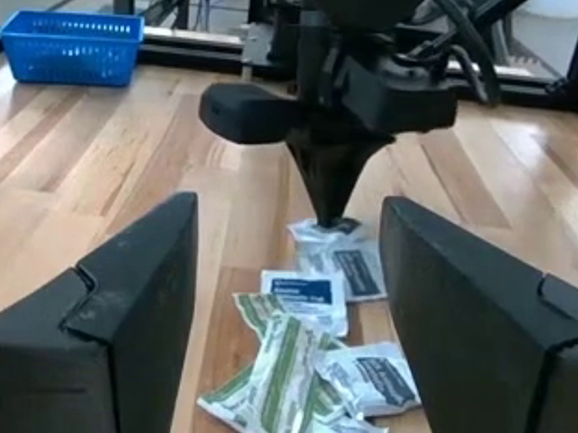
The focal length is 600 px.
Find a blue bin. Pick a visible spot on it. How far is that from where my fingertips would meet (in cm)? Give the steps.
Where the fingertips would meet: pixel (300, 234), depth ≈ 11.0 cm
Blue bin: pixel (75, 49), depth ≈ 65.9 cm
Ahead = object depth - fingertip depth = 65.9 - 11.0 = 54.9 cm
Right of the fingertips ≈ -19.6 cm
Down from the fingertips ≈ -10.7 cm
Distance = √(ahead² + right² + down²) = √(54.9² + (-19.6)² + (-10.7)²) = 59.3 cm
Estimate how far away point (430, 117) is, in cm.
35.4
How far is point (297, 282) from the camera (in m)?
0.38
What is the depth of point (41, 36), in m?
0.65
